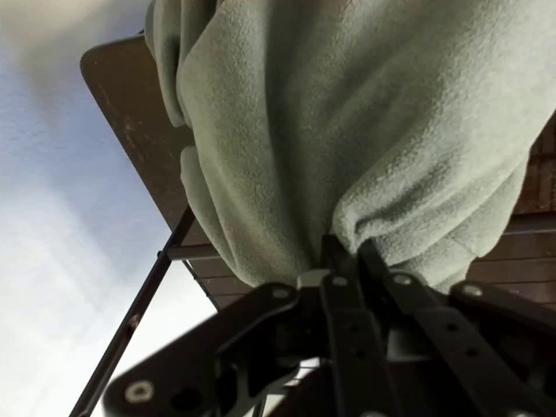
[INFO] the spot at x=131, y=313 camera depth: 37.3 cm
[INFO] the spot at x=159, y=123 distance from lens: 50.1 cm
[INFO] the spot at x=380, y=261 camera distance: 14.3 cm
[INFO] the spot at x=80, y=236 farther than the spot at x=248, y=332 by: 67.9 cm
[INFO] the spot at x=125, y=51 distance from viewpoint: 44.5 cm
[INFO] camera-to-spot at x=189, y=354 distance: 9.5 cm
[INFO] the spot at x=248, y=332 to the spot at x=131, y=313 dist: 30.3 cm
